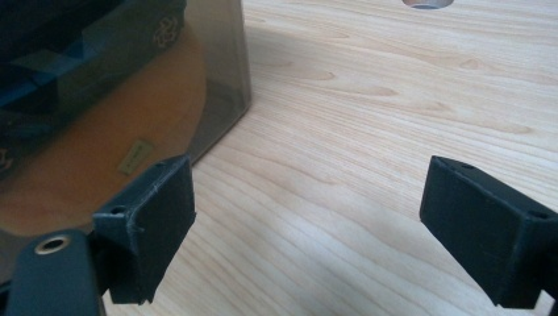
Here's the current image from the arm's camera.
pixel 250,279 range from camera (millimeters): 137
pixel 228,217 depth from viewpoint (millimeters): 160
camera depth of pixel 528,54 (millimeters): 222
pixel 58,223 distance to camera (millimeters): 110
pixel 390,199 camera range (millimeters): 156
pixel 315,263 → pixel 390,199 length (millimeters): 55
